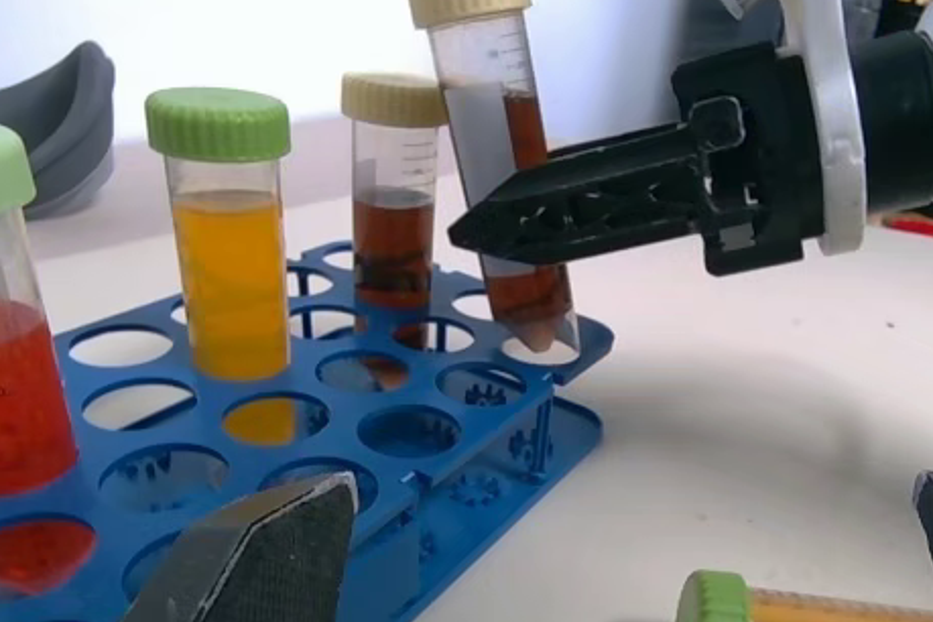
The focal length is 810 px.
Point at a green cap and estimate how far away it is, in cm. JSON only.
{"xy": [194, 122], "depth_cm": 19.2}
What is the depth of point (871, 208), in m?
0.225
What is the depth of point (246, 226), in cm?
21.0
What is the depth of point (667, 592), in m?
0.241
